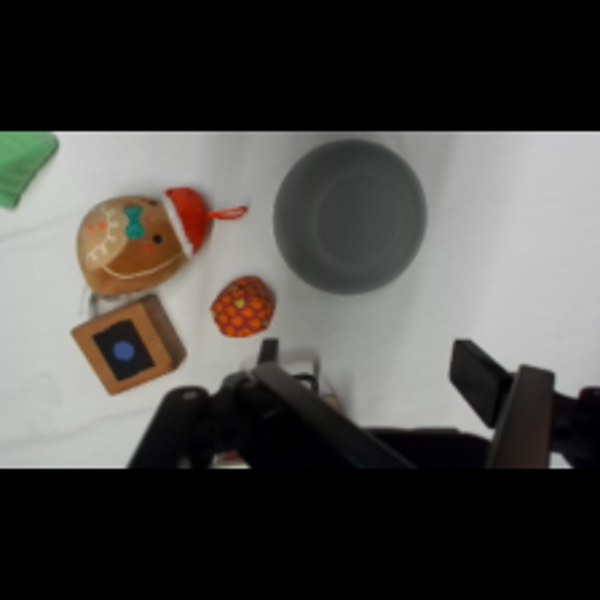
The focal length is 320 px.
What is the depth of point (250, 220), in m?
0.372
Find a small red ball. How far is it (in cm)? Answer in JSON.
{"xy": [242, 306], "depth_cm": 34.4}
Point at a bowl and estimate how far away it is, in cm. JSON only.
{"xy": [352, 215], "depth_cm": 32.0}
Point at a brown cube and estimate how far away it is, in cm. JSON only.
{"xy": [127, 344], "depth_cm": 36.2}
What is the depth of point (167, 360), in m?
0.369
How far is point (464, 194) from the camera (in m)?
0.377
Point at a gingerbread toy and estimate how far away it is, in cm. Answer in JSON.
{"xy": [135, 242], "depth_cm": 29.9}
